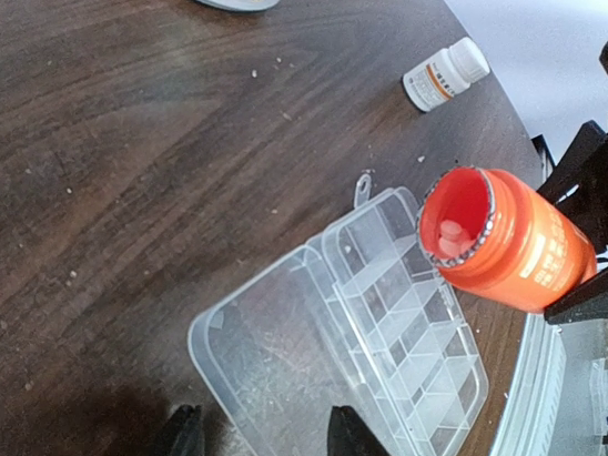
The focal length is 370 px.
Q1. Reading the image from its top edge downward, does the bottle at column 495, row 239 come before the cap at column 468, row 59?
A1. no

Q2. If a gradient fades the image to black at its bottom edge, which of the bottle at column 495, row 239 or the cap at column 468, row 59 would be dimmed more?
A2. the bottle

